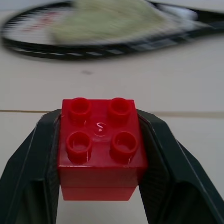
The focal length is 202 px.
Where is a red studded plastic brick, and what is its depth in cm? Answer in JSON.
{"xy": [100, 147], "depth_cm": 7.1}
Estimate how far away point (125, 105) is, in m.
0.08
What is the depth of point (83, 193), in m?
0.08
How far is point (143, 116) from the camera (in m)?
0.08
